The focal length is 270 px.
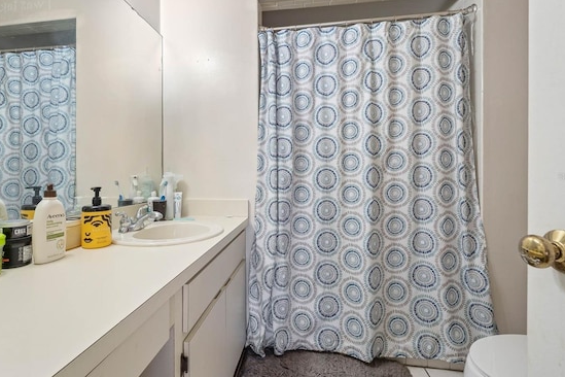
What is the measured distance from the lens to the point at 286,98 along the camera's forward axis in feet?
4.97

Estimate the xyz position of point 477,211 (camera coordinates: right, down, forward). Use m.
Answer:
(1.04, 0.12, 1.51)

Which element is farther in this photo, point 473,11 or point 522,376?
point 473,11

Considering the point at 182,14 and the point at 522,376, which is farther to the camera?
the point at 182,14

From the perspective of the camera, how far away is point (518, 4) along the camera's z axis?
145cm

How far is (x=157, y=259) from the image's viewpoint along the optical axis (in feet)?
2.73

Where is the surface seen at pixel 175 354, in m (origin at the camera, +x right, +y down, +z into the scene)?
(-0.31, 0.47, 0.76)

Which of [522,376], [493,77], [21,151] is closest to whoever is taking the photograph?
[21,151]

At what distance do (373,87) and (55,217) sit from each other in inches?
61.3

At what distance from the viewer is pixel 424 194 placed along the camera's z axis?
60.2 inches

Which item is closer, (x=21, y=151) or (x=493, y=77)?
(x=21, y=151)

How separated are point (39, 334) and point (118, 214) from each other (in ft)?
2.86

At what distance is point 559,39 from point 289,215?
126 cm

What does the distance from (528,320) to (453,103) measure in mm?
1268

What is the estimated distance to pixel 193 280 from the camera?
32.7 inches

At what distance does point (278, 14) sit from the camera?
2000mm

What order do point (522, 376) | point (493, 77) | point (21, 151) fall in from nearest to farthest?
point (21, 151) → point (522, 376) → point (493, 77)

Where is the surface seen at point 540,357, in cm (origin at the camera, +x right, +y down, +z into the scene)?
(44, 29, 51)

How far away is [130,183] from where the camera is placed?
1.35 m

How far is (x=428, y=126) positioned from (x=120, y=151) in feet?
5.37

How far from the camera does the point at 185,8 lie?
5.09 ft

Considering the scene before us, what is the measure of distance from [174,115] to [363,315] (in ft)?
5.28

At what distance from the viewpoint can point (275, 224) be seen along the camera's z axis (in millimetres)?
1535
